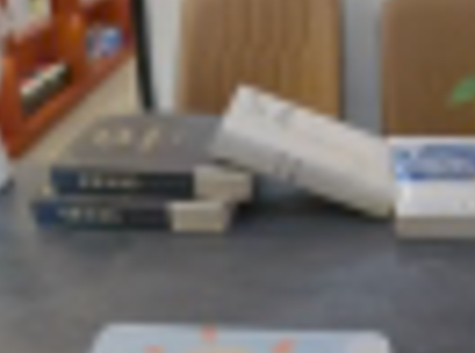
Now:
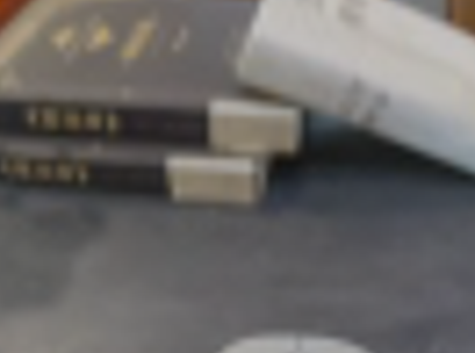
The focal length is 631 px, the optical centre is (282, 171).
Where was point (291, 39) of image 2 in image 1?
[243, 131]
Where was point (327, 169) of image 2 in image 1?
[272, 212]
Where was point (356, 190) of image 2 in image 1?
[286, 224]
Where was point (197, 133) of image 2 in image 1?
[187, 187]
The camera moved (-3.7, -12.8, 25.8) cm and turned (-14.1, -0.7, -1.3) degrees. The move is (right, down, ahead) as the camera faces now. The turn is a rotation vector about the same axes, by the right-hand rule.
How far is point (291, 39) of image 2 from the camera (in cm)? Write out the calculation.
Same point in image 1: (243, 131)
Lens distortion: small
Corrected for the turn = (243, 131) rotated by (14.1, 0.7, 1.3) degrees = (252, -31)
Shift in y = -31 − 39 = -70 px
Pixels from centre = -31 − 171 = -202 px
Depth = (focal length × move down − pixels from centre × move ahead) / shift = (631 × (-12.8) − (-202) × 25.8) / (-70) = (-8076.8 − (-5211.6)) / (-70) = -2865.2 / (-70) = 40.9 cm
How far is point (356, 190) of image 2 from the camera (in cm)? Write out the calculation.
Same point in image 1: (286, 224)
Lens distortion: small
Corrected for the turn = (286, 224) rotated by (14.1, 0.7, 1.3) degrees = (294, 68)
Shift in y = 68 − 190 = -122 px
Pixels from centre = 68 − 171 = -103 px
Depth = (focal length × move down − pixels from centre × move ahead) / shift = (631 × (-12.8) − (-103) × 25.8) / (-122) = (-8076.8 − (-2657.4)) / (-122) = -5419.4 / (-122) = 44.4 cm
